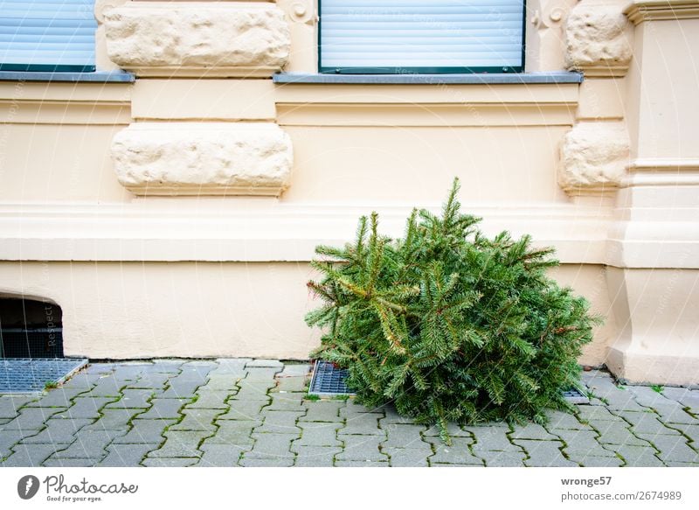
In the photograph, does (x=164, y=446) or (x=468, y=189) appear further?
(x=468, y=189)

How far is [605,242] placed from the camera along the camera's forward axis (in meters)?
4.14

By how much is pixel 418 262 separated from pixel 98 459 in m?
1.75

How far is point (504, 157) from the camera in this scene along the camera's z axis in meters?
4.30

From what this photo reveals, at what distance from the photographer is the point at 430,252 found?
3.38 m

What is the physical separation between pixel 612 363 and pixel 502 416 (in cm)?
117

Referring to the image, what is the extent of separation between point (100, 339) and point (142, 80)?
1.70 m

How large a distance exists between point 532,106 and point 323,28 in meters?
1.48

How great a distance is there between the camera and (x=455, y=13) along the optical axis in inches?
173

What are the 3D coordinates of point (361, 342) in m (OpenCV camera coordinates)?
(0.06, 0.45, 3.34)

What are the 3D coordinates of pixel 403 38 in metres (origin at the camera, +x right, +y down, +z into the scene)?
(0.36, -1.45, 4.38)

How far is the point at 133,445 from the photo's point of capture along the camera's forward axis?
9.82 ft

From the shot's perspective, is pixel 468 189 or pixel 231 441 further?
pixel 468 189

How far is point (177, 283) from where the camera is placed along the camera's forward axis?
13.8 feet

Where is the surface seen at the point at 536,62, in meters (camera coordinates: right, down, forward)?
(1.23, -1.26, 4.27)

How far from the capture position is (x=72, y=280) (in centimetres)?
421

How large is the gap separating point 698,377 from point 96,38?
14.2 feet

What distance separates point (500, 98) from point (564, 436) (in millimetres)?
2157

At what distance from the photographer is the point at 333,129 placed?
4.31 metres

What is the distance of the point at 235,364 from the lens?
13.8ft

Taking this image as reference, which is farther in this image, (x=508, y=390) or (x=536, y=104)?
(x=536, y=104)
